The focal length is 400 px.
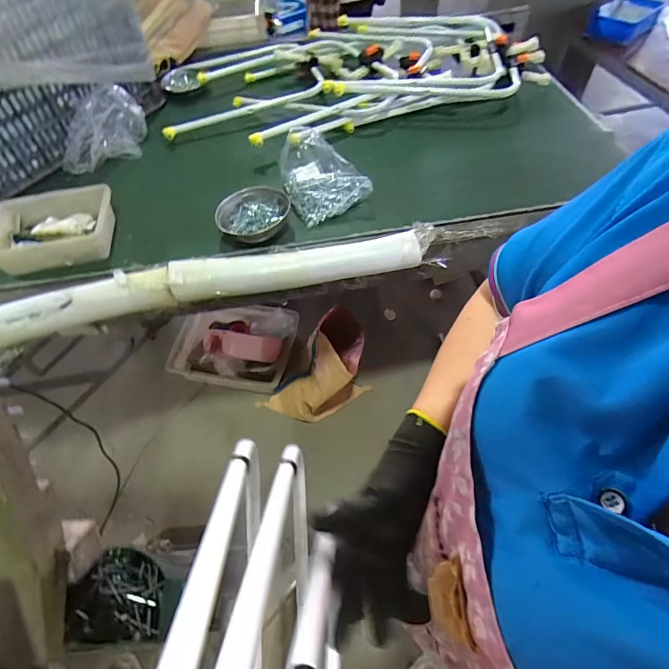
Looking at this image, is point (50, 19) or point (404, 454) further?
point (50, 19)

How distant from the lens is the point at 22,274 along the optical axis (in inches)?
31.11

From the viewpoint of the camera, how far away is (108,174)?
1033 millimetres

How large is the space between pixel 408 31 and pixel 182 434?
5.087 ft

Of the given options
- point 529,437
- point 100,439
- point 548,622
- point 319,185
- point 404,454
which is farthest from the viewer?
point 100,439

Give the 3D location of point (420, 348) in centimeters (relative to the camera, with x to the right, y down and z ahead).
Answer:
(37.7, 6.1, 174.1)

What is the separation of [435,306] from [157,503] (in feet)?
4.586

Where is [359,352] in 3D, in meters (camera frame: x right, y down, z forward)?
(0.083, 0.061, 1.340)

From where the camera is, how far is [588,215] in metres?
0.264

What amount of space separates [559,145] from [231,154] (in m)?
0.864

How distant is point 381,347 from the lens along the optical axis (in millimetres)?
1765

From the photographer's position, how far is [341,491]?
159.3 cm

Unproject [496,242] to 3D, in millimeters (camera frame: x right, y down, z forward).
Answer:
(333, -189, 813)

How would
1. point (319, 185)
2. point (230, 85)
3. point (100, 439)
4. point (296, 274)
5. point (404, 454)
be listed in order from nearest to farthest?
1. point (404, 454)
2. point (296, 274)
3. point (319, 185)
4. point (230, 85)
5. point (100, 439)

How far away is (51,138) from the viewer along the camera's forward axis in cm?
96.6

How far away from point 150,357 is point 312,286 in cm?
122.2

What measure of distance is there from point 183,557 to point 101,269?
65.3cm

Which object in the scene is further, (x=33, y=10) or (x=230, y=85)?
(x=230, y=85)

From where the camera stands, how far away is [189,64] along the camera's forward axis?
1223 mm

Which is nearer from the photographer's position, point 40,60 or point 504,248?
point 504,248

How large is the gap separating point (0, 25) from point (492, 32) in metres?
1.414

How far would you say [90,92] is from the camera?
94.3 cm

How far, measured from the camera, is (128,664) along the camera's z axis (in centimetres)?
38.3
